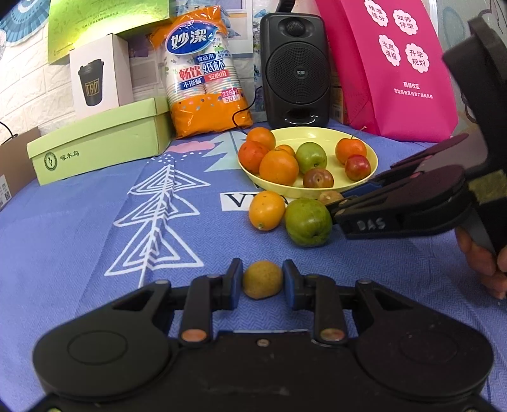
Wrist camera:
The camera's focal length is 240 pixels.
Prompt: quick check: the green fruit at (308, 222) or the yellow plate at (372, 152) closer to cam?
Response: the green fruit

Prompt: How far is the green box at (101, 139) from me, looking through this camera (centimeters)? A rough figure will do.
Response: 32 cm

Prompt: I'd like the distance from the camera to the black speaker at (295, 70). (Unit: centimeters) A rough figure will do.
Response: 37 cm

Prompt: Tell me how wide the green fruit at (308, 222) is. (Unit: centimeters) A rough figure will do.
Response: 4 cm

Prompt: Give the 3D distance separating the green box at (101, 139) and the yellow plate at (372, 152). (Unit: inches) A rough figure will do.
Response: 17 in

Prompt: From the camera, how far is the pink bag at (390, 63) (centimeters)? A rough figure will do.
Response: 35 cm

